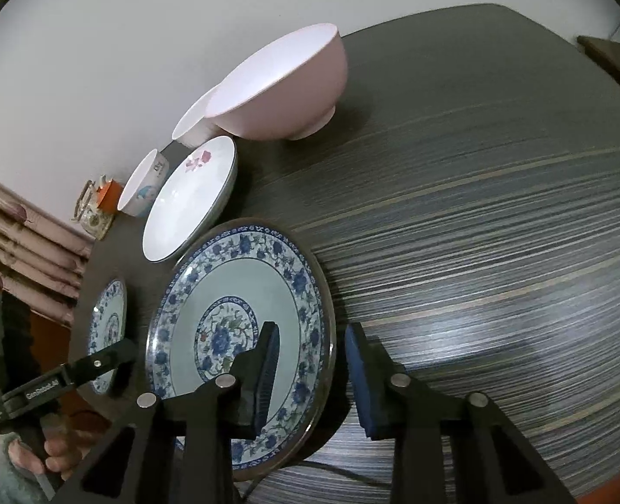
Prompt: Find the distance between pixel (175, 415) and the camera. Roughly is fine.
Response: Roughly 64 mm.

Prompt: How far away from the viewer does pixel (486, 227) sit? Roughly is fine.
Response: Roughly 130 mm.

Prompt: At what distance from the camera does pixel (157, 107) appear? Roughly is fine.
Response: Roughly 455 mm.

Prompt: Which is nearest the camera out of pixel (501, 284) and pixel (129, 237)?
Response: Pixel (501, 284).

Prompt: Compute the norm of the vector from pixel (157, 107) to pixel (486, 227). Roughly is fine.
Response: Roughly 624 mm.

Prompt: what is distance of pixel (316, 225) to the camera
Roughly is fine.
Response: Roughly 194 mm.

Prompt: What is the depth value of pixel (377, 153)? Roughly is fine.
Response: Roughly 194 mm.

